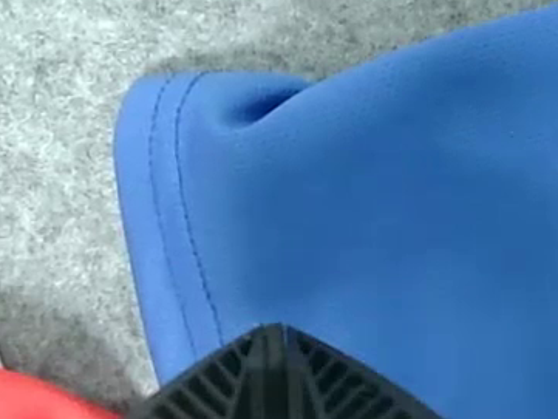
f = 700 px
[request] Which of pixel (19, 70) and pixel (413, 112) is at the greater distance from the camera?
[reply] pixel (19, 70)
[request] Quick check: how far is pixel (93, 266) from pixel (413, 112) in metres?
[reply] 0.082
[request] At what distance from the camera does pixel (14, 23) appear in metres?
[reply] 0.164
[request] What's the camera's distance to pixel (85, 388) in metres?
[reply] 0.165
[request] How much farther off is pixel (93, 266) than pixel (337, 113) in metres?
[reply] 0.035
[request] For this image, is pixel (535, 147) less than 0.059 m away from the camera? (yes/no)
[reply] no
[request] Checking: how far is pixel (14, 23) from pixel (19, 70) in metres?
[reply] 0.010
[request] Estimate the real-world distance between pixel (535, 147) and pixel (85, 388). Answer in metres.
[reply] 0.113
